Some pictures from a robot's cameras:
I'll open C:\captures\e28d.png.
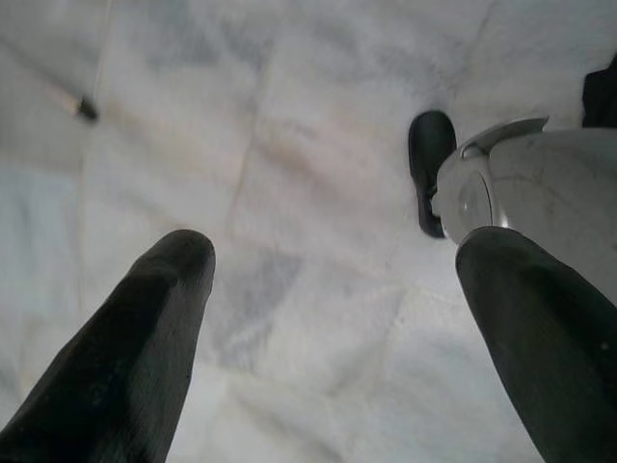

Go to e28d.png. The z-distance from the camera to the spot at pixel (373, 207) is 24.4 in.
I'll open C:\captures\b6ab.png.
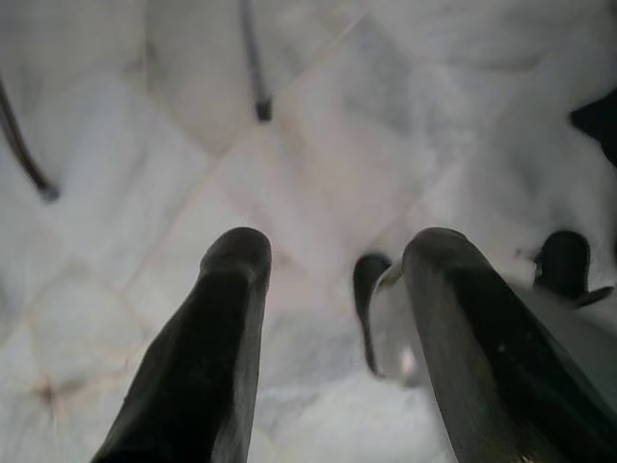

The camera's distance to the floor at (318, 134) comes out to 24.5 in.
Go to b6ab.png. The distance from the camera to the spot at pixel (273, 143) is 24.7 in.
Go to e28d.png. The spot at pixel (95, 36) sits 23.9 in from the camera.
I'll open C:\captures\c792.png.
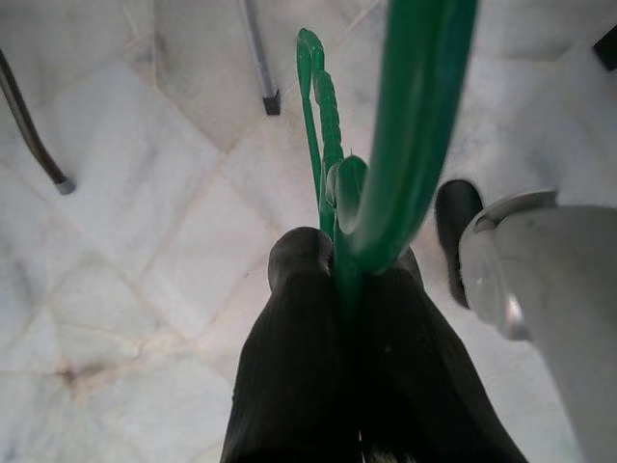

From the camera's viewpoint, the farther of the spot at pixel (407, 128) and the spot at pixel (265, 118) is the spot at pixel (265, 118).
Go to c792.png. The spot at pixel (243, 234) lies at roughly 25.5 in from the camera.
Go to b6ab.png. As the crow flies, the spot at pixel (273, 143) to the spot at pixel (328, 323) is 11.9 in.
